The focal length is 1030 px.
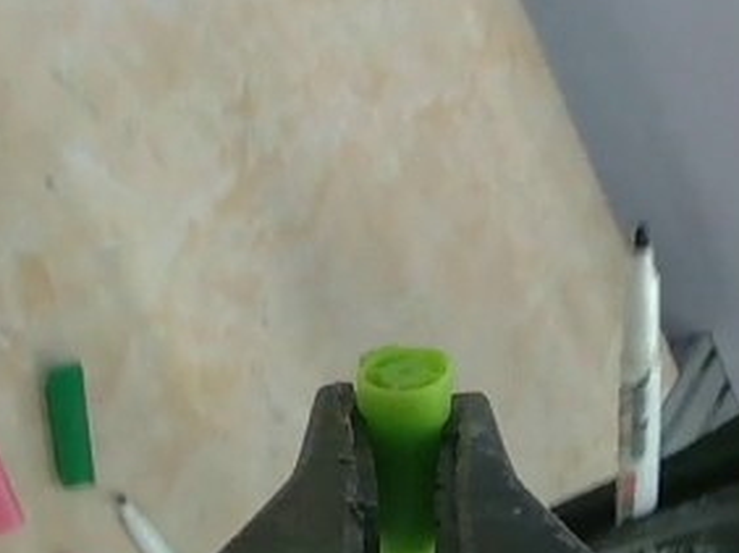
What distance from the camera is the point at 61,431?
1.132ft

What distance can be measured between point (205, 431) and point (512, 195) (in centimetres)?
28.2

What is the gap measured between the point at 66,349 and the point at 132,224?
0.06 metres

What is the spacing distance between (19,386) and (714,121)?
0.52m

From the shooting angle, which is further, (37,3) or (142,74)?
(142,74)

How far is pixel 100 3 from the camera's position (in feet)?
1.34

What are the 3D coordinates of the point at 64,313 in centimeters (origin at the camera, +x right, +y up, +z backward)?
(-10.7, -1.3, -36.5)

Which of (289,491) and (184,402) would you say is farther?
(184,402)

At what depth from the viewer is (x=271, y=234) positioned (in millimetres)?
453

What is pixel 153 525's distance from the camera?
0.37 meters

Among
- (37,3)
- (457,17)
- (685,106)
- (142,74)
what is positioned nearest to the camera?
(37,3)

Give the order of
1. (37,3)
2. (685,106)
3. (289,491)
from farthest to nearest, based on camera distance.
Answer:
(685,106) > (37,3) > (289,491)

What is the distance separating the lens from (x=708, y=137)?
2.326 feet

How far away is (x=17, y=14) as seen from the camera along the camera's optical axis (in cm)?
37.9

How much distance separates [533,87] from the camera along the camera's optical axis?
664 millimetres

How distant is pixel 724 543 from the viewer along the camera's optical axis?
25.6cm

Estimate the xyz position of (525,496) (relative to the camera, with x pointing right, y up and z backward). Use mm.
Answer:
(16, -22, -102)

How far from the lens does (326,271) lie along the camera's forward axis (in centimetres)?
47.5

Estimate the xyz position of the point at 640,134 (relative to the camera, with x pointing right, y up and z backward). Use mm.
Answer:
(196, 102, -732)

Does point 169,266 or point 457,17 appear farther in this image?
point 457,17

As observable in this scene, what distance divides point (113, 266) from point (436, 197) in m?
0.21

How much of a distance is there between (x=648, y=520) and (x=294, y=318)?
0.745ft

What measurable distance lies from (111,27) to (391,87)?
0.580 ft
